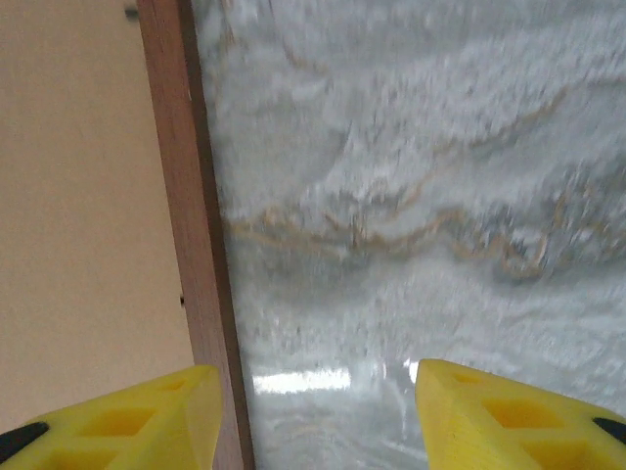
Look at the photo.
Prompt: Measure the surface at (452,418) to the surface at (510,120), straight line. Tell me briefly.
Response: approx 12.0 centimeters

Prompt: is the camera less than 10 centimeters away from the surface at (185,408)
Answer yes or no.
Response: Yes

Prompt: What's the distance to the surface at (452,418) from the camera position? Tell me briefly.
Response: Close to 7.2 centimeters.

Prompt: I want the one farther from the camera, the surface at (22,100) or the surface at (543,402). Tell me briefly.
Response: That's the surface at (22,100).

